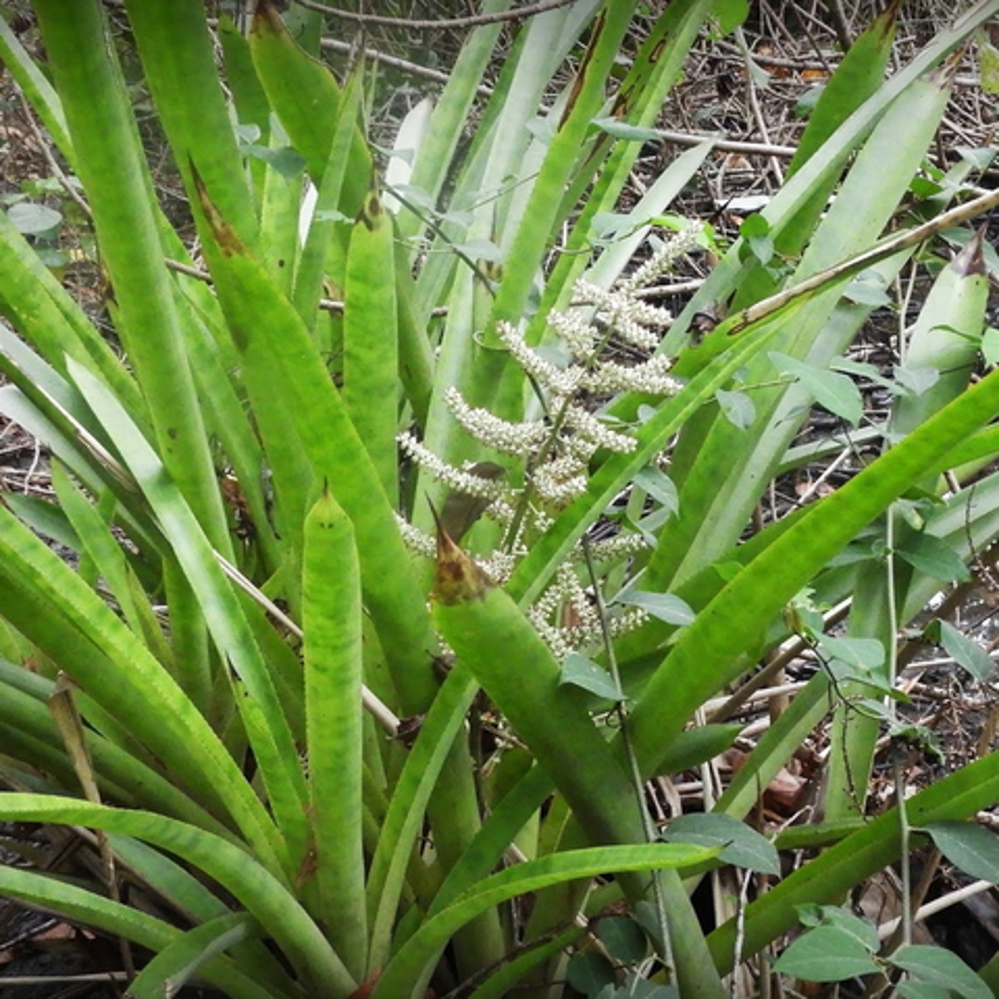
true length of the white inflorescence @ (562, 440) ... 31 cm
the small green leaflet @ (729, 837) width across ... 3 cm
